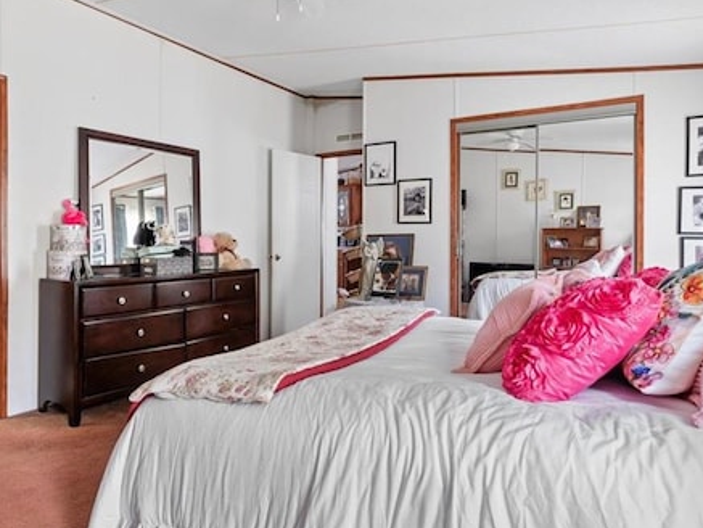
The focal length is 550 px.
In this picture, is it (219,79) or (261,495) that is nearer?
(261,495)

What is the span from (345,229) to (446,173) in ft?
9.36

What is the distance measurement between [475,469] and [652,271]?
3.91 ft

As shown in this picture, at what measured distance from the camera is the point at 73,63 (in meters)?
3.36

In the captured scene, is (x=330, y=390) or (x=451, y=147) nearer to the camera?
(x=330, y=390)

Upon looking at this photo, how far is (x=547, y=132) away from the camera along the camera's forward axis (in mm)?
4797

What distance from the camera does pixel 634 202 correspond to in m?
4.53

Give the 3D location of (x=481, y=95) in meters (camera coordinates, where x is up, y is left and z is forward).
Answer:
(1.46, -1.12, 4.85)

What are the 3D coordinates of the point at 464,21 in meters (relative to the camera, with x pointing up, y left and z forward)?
(1.60, -0.73, 3.64)

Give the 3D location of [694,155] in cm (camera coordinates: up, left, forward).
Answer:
(82, -253, 434)

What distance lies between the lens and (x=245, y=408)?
5.21ft

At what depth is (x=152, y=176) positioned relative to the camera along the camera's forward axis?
13.0 feet

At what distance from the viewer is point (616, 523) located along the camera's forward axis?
123 cm

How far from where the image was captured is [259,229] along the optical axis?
5.21 metres

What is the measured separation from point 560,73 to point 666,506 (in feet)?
13.6

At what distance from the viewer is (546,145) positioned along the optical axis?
481cm

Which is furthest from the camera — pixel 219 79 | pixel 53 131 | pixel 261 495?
pixel 219 79

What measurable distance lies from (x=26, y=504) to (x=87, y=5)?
2974mm

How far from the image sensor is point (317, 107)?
596 centimetres

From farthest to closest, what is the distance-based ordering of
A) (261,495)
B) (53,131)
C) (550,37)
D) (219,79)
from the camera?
(219,79), (550,37), (53,131), (261,495)

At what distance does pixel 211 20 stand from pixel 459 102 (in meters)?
2.29

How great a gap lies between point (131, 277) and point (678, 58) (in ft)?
13.7

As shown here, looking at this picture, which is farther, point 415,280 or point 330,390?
point 415,280
